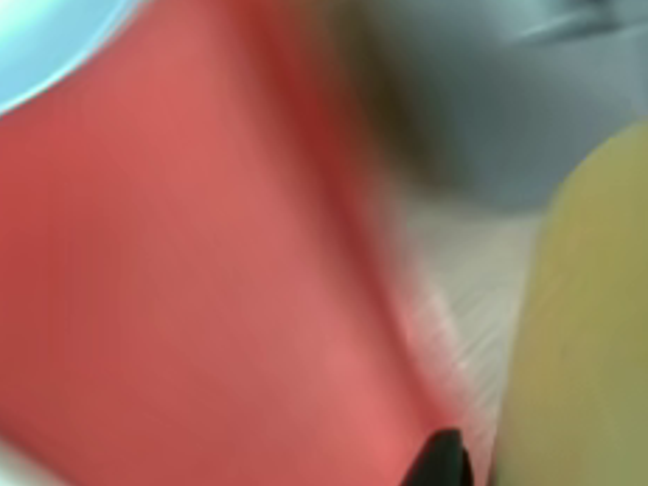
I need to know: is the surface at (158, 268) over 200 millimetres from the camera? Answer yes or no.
yes
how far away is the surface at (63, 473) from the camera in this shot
261 millimetres
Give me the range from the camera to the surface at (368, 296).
318 millimetres
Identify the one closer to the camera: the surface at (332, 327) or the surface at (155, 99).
the surface at (155, 99)
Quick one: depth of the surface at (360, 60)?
315 millimetres
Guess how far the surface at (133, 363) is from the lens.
271 millimetres
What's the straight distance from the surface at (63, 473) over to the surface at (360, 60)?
155 millimetres
